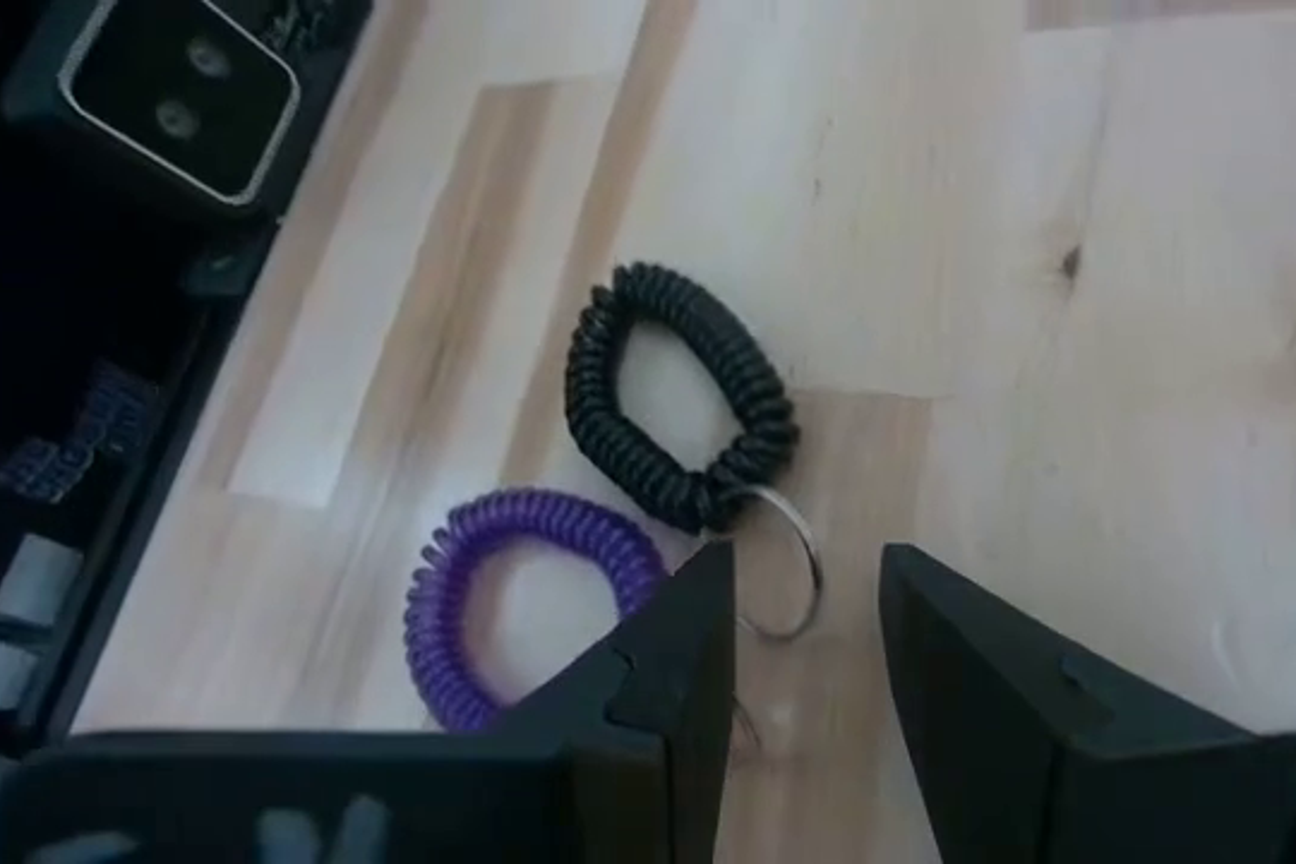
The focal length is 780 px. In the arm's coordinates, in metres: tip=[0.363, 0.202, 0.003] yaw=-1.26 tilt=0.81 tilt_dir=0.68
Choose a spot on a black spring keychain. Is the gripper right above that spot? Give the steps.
Black spring keychain: pixel (678, 397)
Going straight down, the gripper lands at: (836, 589)
Offset right in the image ≈ -0.028 m
Offset up in the image ≈ 0.037 m
Image right, in the arm's axes = (cos(yaw), sin(yaw)) = (cos(-1.26), sin(-1.26)) = (0.306, -0.952)
Image up, in the arm's axes = (-sin(yaw), cos(yaw)) = (0.952, 0.306)
Move = offset right · image right + offset up · image up = -0.028 · (0.306, -0.952) + 0.037 · (0.952, 0.306) = (0.027, 0.038) m
New position = tip + move = (0.363, 0.202) + (0.027, 0.038) = (0.390, 0.240) m
Distance to move = √(0.027² + 0.038²) = 0.047 m
Lined up (within 0.02 m)? 0.047 ≥ 0.02, so no
